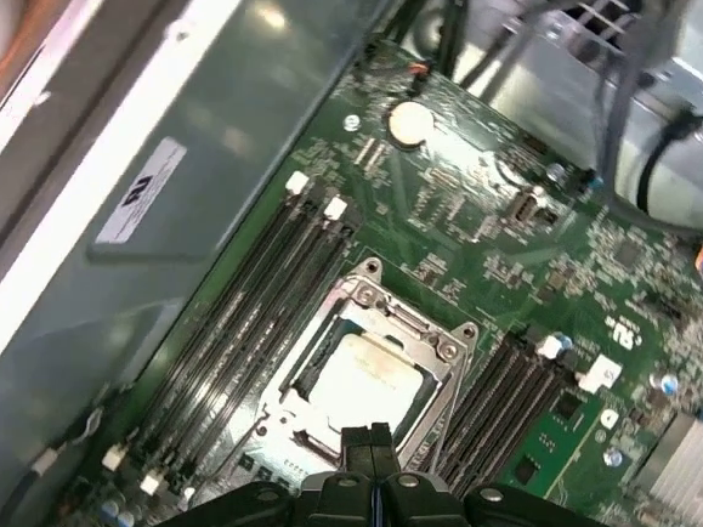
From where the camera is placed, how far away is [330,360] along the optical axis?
0.221 meters

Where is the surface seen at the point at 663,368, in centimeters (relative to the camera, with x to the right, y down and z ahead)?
(15.0, 5.1, 23.4)

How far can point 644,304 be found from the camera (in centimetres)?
23.5

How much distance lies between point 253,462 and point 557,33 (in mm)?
261

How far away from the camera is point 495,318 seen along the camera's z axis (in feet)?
0.764

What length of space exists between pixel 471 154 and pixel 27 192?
19.5cm

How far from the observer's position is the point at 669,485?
0.746 ft

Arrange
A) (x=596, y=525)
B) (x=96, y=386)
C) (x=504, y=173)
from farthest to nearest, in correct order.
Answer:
(x=504, y=173), (x=96, y=386), (x=596, y=525)

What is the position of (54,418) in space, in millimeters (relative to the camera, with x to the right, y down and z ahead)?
(-106, 55, 168)

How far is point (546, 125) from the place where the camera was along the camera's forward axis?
0.810 feet

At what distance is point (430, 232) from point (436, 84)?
0.071 meters

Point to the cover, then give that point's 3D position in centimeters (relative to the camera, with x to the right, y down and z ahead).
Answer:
[409, 323], at (2.7, 2.8, 22.5)

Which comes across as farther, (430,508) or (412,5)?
(412,5)

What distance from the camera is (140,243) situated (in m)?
0.136

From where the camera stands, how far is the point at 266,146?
0.198 metres

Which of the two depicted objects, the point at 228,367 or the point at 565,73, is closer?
the point at 228,367

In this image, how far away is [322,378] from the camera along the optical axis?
0.725 feet

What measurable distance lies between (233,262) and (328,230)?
4.8 cm
